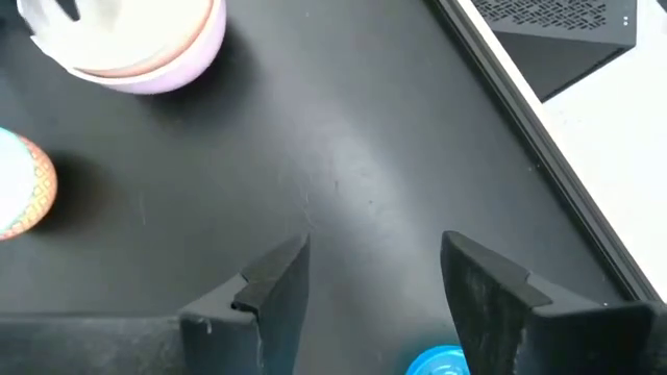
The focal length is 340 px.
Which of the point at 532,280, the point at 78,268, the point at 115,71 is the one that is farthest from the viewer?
the point at 78,268

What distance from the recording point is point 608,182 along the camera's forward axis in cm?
37.1

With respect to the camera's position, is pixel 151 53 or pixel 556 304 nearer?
pixel 556 304

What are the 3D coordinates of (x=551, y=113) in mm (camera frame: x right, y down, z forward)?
(247, -86, 383)

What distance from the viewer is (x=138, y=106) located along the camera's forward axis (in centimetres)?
40.3

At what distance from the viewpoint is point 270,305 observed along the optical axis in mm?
65

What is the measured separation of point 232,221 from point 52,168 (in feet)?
0.643

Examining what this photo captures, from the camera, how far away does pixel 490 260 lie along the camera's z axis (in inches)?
3.24

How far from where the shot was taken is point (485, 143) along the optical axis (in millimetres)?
391

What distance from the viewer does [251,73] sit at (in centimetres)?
41.1

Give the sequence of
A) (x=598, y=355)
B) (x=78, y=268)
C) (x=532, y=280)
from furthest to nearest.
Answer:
(x=78, y=268) > (x=532, y=280) > (x=598, y=355)

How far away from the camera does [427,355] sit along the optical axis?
0.348 m

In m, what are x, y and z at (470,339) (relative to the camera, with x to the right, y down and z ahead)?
(0.034, 0.037, 0.084)

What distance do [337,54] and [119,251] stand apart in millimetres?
340

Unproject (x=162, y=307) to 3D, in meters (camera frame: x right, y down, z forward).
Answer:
(-0.187, 0.129, 0.368)

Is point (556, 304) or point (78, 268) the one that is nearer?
point (556, 304)

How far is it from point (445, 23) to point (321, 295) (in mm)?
359

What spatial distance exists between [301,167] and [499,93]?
24.9cm

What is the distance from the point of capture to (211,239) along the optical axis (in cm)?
38.0

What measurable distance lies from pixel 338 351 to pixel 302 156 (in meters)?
0.215

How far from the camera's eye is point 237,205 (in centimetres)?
38.6

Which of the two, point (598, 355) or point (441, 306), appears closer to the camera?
point (598, 355)

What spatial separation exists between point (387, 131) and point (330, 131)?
6.6cm
